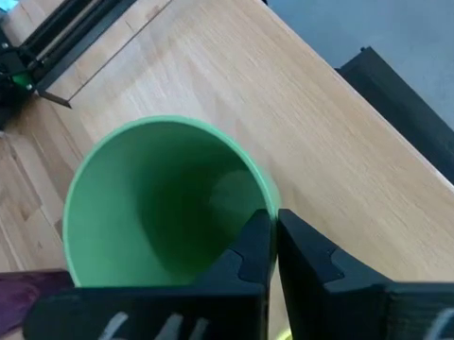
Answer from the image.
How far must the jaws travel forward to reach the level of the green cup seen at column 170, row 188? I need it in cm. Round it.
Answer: 4 cm
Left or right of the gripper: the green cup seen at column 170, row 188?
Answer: left
